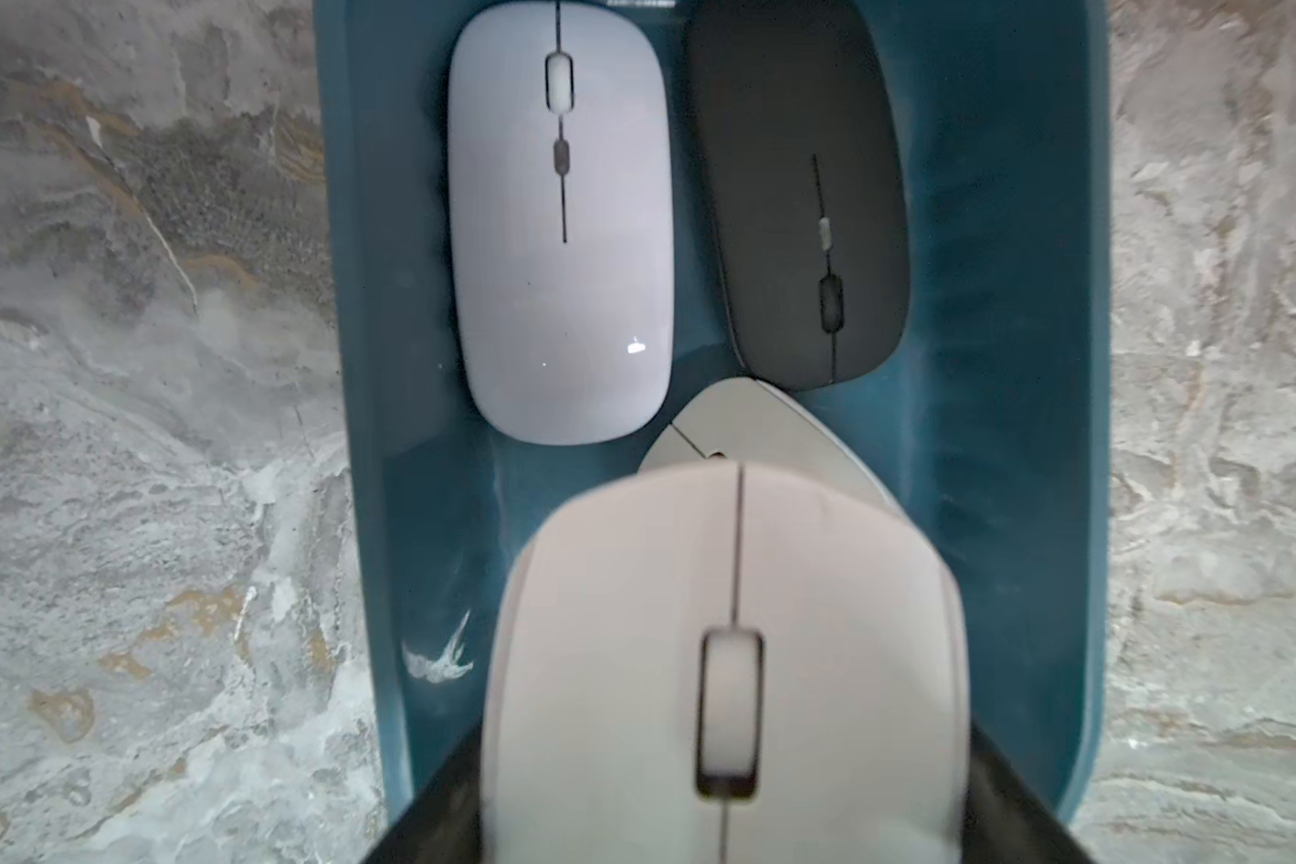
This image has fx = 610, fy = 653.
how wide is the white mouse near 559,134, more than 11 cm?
no
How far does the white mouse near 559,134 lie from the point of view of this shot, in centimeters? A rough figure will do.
15
